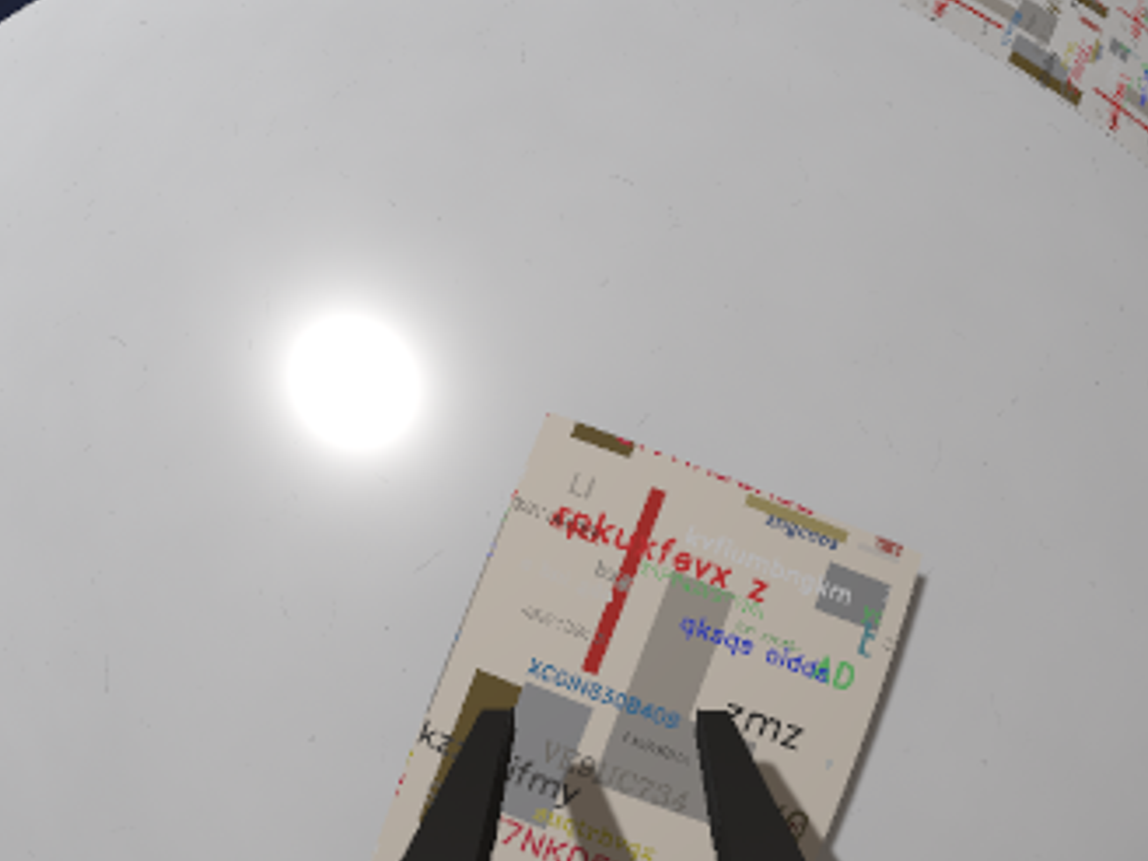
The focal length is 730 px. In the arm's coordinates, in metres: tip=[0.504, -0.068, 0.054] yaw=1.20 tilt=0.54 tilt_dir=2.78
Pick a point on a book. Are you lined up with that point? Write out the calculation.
Book: pixel (607, 701)
Spot straight below the gripper: (606, 708)
Offset right in the image ≈ 0.000 m
Offset up in the image ≈ 0.002 m
Image right, in the arm's axes = (cos(yaw), sin(yaw)) = (cos(1.20), sin(1.20)) = (0.362, 0.932)
Image up, in the arm's axes = (-sin(yaw), cos(yaw)) = (-0.932, 0.362)
Move = offset right · image right + offset up · image up = 0.000 · (0.362, 0.932) + 0.002 · (-0.932, 0.362) = (-0.002, 0.001) m
New position = tip + move = (0.504, -0.068) + (-0.002, 0.001) = (0.502, -0.067) m
Distance to move = √((-0.002)² + 0.001²) = 0.002 m
Lined up (within 0.02 m)? 0.002 < 0.02, so yes
